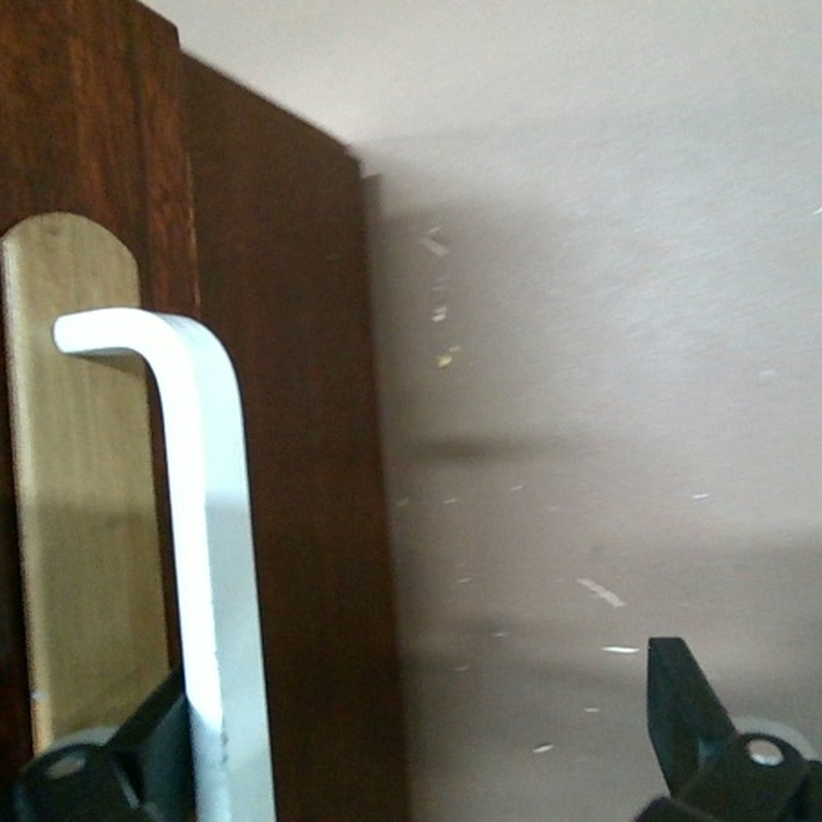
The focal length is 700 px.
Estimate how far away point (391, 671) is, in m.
0.281
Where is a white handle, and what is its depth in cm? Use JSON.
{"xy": [188, 360], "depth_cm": 12.0}
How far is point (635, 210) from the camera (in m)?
0.241
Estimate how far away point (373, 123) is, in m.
0.284
